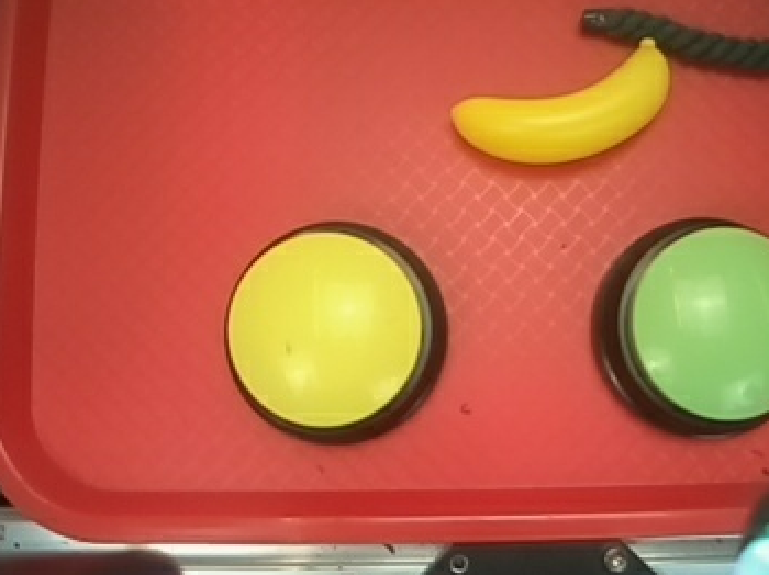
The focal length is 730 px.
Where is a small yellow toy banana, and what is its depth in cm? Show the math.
Location: (567, 119)
Opposite edges: (474, 146), (670, 81)
Size in pixels = sqrt((670 - 474)**2 + (146 - 81)**2) = 206 px
Real size ~ 8.5 cm
Depth = focal length * real size / size in pixels = 730 * 8.5 / 206 = 30.1 cm
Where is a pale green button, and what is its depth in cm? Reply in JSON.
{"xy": [712, 328], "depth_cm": 26.2}
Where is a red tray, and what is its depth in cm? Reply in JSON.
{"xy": [209, 40], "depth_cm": 30.6}
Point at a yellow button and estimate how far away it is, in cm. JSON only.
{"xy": [326, 332], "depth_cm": 26.1}
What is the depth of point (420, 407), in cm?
29.3
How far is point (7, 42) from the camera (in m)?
0.296
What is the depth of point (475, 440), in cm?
29.3
